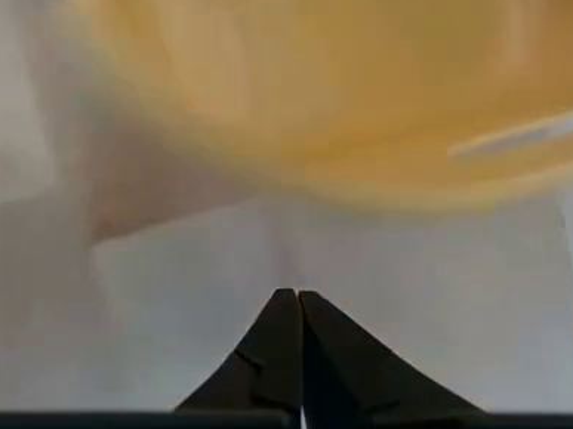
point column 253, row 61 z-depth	12.2 cm
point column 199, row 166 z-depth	11.8 cm
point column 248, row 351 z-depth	7.4 cm
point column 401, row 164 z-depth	13.8 cm
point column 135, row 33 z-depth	11.3 cm
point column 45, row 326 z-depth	10.4 cm
